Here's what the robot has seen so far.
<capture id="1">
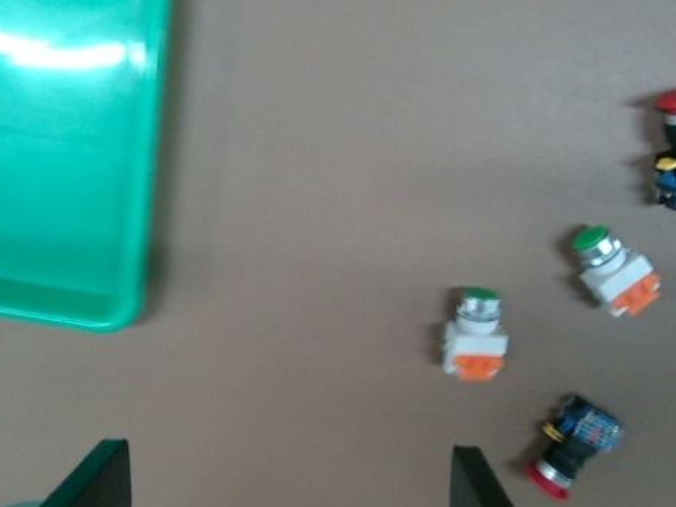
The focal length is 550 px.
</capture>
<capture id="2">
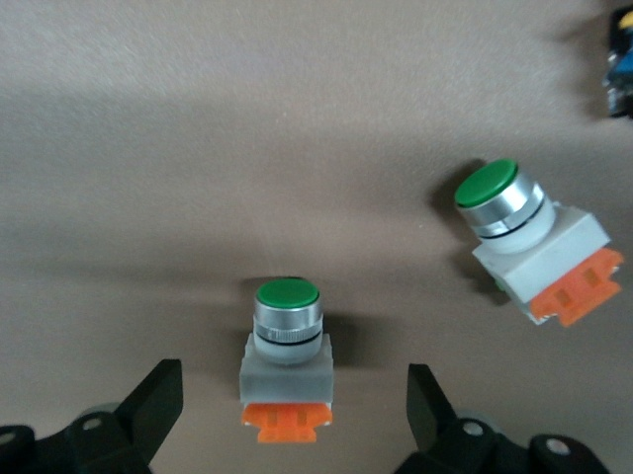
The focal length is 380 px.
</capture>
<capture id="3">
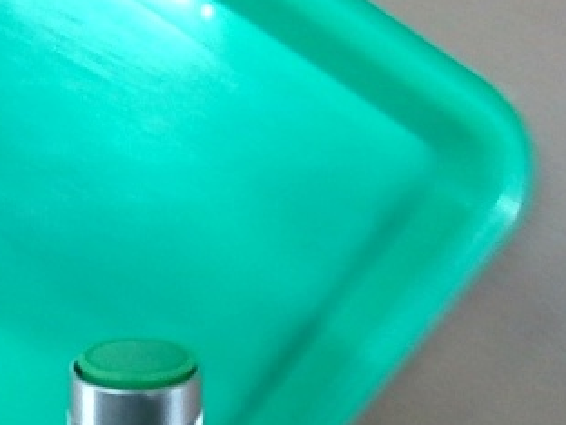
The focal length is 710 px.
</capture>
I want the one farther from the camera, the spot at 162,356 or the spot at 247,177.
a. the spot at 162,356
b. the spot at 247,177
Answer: b
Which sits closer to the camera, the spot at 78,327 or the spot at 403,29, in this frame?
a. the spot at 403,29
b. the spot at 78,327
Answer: a
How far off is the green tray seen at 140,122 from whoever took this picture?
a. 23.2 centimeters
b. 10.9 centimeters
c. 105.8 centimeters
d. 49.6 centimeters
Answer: a
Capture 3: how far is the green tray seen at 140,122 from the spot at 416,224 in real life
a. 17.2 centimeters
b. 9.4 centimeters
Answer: b
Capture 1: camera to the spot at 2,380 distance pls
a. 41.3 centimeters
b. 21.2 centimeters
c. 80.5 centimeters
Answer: a
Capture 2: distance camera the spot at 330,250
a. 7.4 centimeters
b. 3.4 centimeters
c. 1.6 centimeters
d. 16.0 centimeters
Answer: d
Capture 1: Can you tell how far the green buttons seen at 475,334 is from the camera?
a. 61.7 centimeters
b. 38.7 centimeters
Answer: b
